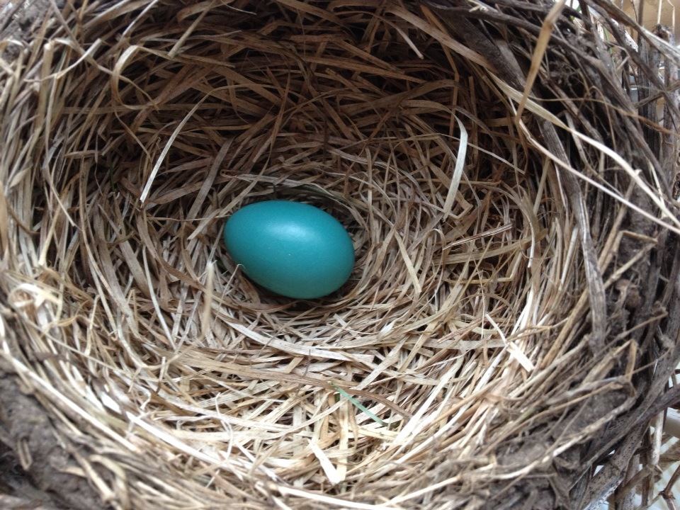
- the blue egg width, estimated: 2 cm
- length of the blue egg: 3 cm
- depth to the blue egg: 18 cm
